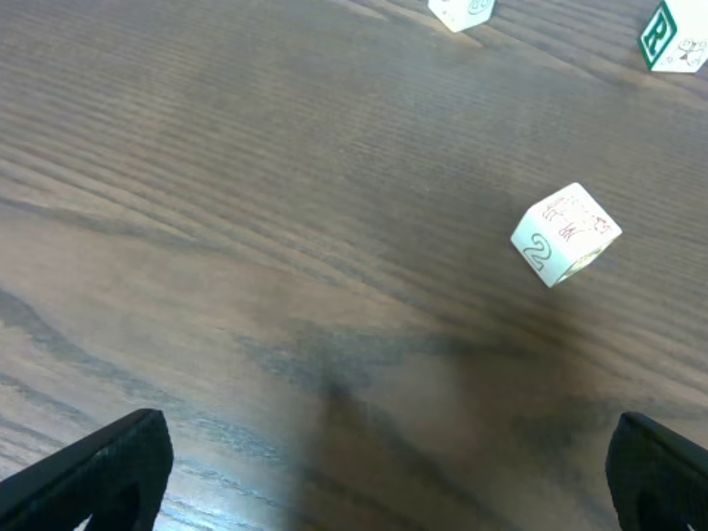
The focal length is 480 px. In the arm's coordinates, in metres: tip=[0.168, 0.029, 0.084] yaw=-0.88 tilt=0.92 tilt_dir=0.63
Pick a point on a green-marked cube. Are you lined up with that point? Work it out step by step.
Green-marked cube: at (682, 37)
Spot straight below the gripper: (362, 467)
Gap right in the image: about 0.177 m
Gap up in the image: about 0.230 m
Image right, in the arm's axes = (cos(yaw), sin(yaw)) = (cos(-0.88), sin(-0.88)) = (0.637, -0.771)
Image up, in the arm's axes = (-sin(yaw), cos(yaw)) = (0.771, 0.637)
Move = gap right * image right + gap up * image up = 0.177 * (0.637, -0.771) + 0.230 * (0.771, 0.637) = (0.290, 0.010) m
Goal = tip + move = (0.168, 0.029) + (0.290, 0.010) = (0.458, 0.039) m
Length of the move = sqrt(0.290^2 + 0.010^2) = 0.290 m
Lined up (within 0.02 m)? 0.290 >= 0.02, so no
